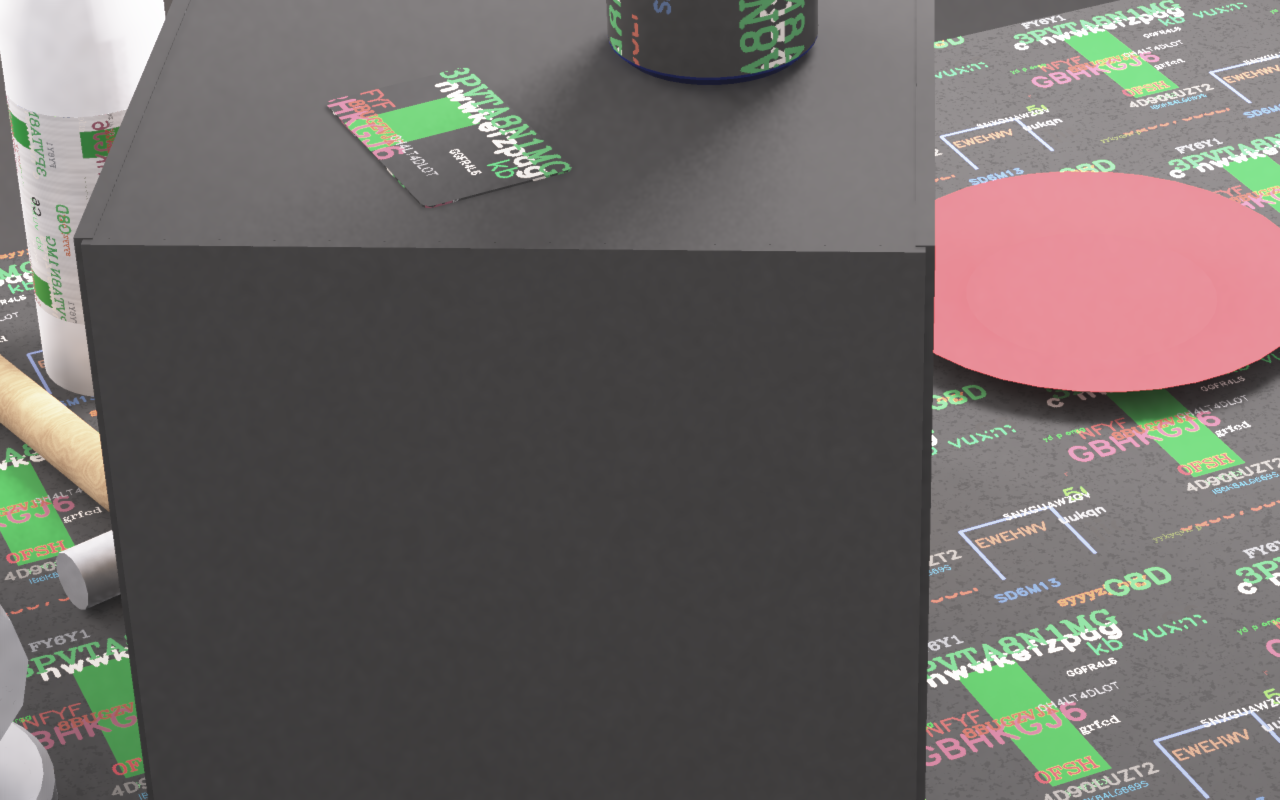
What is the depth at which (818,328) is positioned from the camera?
1.11 m

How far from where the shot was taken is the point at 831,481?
44.89 inches

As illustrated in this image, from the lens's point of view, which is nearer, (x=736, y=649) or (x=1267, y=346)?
(x=736, y=649)

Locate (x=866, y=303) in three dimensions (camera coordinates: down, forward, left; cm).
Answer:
(-3.1, 110.3, -7.2)

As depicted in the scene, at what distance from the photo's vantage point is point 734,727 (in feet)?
3.93

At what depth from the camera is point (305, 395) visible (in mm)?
1136

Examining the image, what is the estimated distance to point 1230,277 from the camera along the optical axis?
1699mm

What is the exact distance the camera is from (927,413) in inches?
44.39

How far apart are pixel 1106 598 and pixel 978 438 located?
0.14 m

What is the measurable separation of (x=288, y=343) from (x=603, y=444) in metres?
0.11

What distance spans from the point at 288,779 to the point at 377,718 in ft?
0.14

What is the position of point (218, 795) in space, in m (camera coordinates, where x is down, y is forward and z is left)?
(0.140, 1.229, 0.150)

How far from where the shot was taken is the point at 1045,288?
170.2cm

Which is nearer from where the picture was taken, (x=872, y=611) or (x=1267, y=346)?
(x=872, y=611)

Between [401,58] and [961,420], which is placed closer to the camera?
[401,58]

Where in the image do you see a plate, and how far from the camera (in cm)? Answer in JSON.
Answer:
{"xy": [1103, 281], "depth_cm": 170.6}

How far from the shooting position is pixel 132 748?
1.42 m

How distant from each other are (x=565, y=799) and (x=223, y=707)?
0.12 metres
